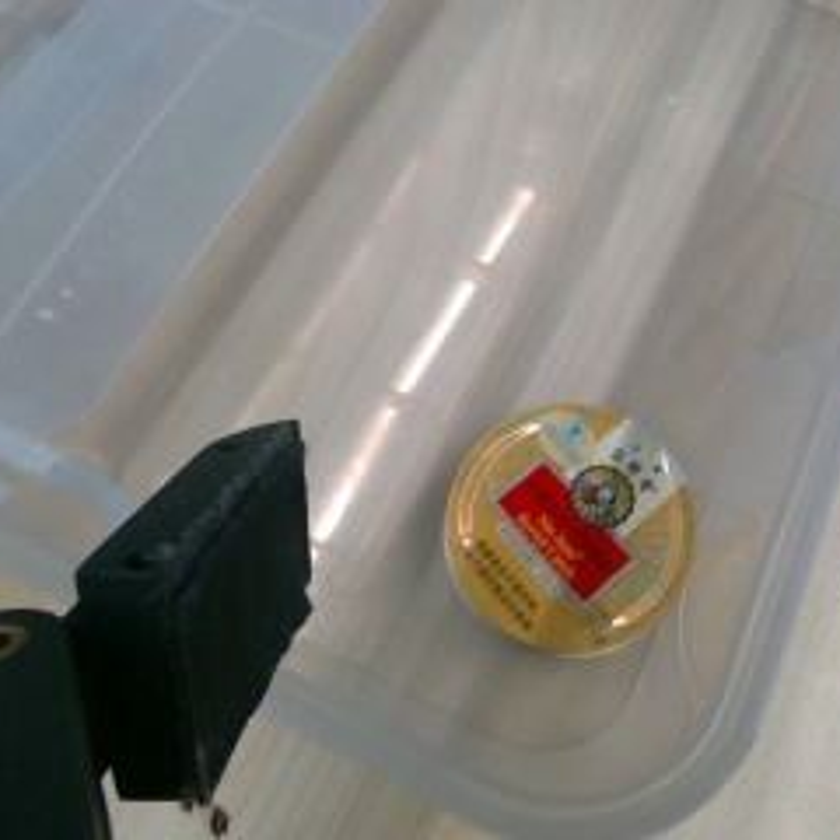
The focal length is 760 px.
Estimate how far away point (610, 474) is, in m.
0.212
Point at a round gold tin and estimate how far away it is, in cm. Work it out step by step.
Location: (568, 526)
Opposite edges: (446, 530), (694, 530)
Span in pixels = 694 - 446 = 248 px
Real span ≈ 6.8 cm
Distance from the camera = focal length × real span / span in pixels = 760 × 6.8 / 248 = 20.8 cm
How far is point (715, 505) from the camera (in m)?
0.239
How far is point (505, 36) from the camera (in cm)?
30.7
